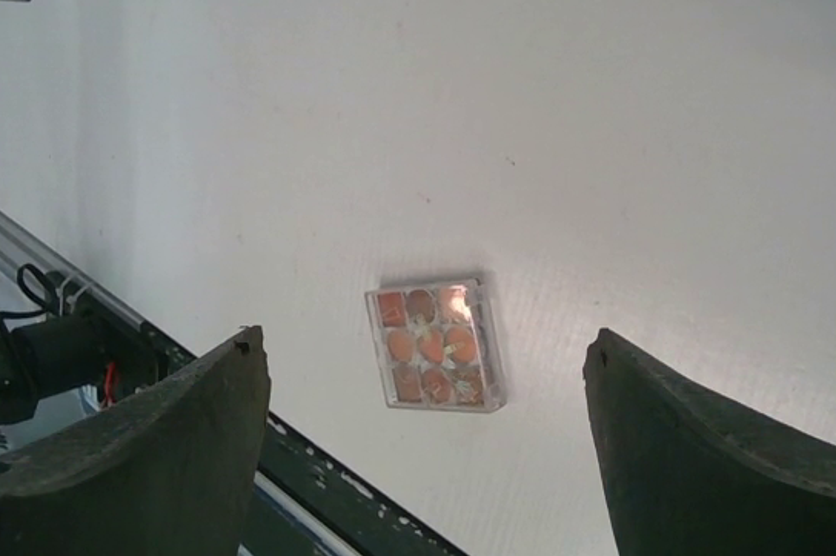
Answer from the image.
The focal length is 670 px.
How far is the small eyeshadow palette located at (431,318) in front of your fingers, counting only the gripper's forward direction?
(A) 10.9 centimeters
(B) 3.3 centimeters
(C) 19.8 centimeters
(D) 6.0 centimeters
A
